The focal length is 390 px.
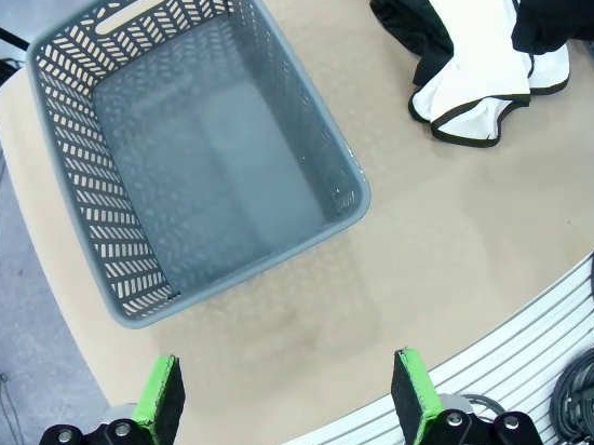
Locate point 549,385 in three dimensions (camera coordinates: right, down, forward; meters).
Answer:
(0.434, 0.270, 0.526)

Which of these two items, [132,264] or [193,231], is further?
[193,231]

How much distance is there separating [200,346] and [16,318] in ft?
4.57

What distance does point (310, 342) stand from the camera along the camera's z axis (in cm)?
39.9

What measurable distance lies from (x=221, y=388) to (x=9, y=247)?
4.682 feet

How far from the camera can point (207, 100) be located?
413 millimetres

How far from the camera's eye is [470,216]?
404 millimetres

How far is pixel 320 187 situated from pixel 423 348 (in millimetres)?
207

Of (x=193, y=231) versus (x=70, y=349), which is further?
(x=70, y=349)

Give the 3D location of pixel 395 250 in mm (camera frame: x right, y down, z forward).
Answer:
(105, 29, 404)

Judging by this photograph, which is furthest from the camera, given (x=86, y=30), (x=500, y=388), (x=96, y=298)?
(x=500, y=388)

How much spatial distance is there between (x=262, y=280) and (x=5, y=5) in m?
2.12

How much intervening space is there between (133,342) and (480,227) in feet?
1.35

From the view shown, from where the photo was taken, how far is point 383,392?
39.5 cm

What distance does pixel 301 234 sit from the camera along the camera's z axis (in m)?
0.40

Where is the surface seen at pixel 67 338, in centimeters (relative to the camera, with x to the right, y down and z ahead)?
(-88.2, 44.4, 127.8)

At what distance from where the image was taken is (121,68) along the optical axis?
1.369ft

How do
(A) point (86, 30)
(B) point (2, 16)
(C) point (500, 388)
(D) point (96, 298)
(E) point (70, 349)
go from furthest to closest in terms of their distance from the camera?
(B) point (2, 16)
(E) point (70, 349)
(C) point (500, 388)
(D) point (96, 298)
(A) point (86, 30)

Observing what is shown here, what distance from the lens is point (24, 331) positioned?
4.195ft

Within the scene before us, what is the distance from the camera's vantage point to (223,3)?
0.40 meters

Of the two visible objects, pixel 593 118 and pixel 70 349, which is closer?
pixel 593 118

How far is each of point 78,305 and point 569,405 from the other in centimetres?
77.0

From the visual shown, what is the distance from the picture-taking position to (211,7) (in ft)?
1.30
